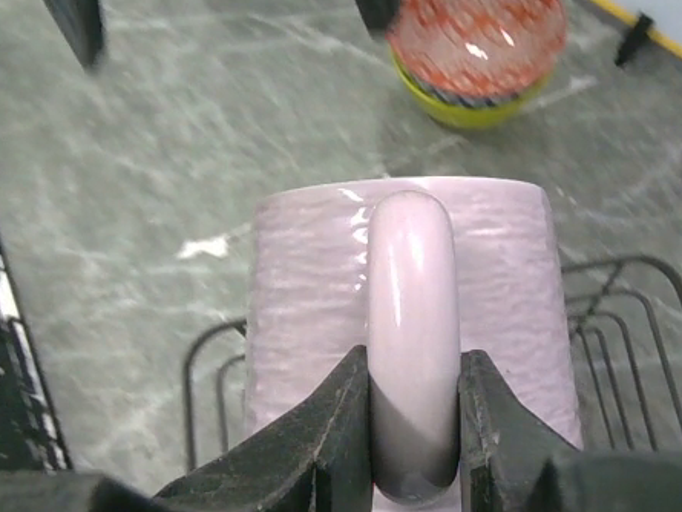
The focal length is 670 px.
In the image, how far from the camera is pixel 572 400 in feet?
0.541

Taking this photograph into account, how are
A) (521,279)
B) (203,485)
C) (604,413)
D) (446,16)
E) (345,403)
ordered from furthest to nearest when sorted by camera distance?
(446,16) → (604,413) → (521,279) → (345,403) → (203,485)

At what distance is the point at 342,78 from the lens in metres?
0.504

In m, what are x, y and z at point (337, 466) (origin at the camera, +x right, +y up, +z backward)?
(0.000, -0.027, -0.087)

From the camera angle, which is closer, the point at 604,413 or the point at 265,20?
the point at 604,413

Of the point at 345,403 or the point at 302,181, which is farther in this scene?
the point at 302,181

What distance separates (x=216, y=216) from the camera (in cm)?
47.7

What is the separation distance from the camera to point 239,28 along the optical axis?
527mm

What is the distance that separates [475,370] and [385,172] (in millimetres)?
360

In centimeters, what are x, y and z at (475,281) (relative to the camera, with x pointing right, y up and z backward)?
(3.3, -0.6, -16.0)

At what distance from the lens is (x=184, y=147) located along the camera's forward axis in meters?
0.498

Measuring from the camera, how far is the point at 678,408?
0.395 metres

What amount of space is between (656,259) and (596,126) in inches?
4.31

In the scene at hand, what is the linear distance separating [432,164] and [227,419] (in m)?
0.219

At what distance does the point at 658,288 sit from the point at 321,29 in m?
0.314

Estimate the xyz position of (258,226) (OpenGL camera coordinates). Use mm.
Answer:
(-21, 8, -186)

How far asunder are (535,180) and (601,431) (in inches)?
7.02

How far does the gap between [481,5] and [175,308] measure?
11.70 inches

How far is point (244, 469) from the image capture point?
0.269ft

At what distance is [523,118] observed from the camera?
47.7cm

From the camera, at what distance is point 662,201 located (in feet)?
1.456

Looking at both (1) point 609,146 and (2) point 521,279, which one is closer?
(2) point 521,279

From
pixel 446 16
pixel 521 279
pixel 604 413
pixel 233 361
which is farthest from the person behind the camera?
pixel 446 16
